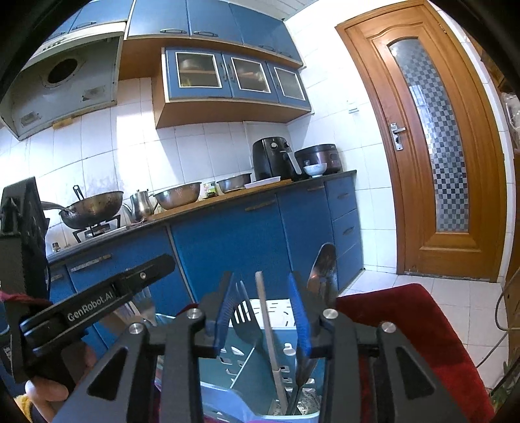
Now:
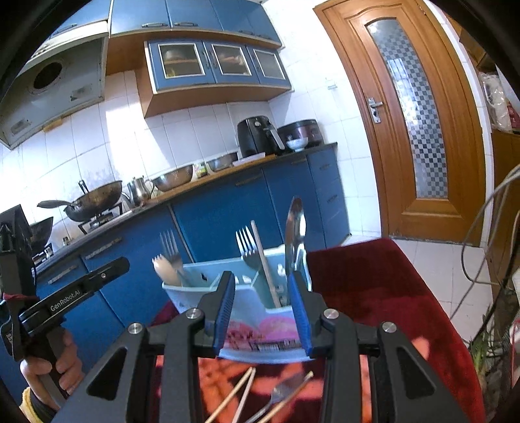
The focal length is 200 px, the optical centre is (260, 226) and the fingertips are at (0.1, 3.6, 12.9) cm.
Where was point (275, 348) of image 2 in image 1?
out of view
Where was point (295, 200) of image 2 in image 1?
[324, 251]
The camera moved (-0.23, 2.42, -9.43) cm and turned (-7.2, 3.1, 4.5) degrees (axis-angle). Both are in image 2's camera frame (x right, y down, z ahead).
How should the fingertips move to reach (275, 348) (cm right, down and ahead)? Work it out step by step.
In image 1: out of view, so can't triangulate
Depth: about 22.3 cm
Right of the camera: about 1.9 cm
Down from the camera: about 15.7 cm
From the fingertips = (right, down, depth) - fingertips = (1.9, 15.7, 22.3) - (0.1, 3.6, 12.9) = (1.8, 12.1, 9.4) cm
Would closing now pinch that exact spot? no
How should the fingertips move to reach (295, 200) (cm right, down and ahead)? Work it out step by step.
In image 1: (324, 251)
Lens distortion: too large to triangulate
Depth: about 22.6 cm
Right of the camera = (x - centre x) * depth / focal length = (295 - 260) * 22.6 / 200 = 4.0 cm
Down from the camera = (y - centre y) * depth / focal length = (200 - 226) * 22.6 / 200 = -2.9 cm
From the fingertips = (right, down, depth) - fingertips = (4.0, -2.9, 22.6) - (0.1, 3.6, 12.9) = (3.9, -6.5, 9.7) cm
Would closing now pinch that exact spot? no
